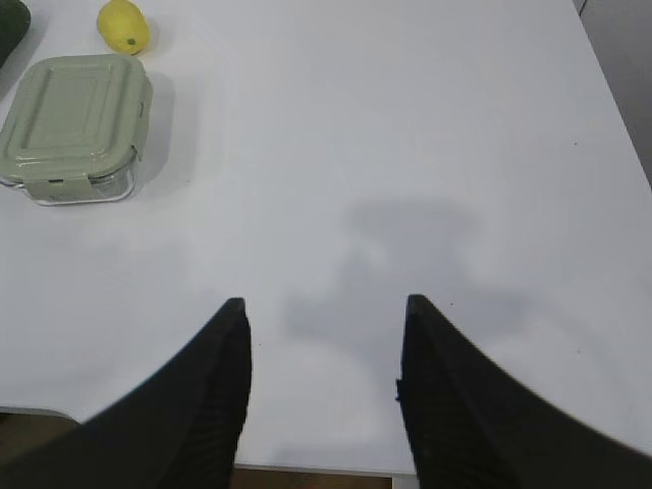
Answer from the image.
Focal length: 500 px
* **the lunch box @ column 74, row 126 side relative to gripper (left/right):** left
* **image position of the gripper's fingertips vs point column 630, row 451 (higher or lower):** higher
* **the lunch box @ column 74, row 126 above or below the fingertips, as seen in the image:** above
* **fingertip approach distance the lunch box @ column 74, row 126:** 11 inches
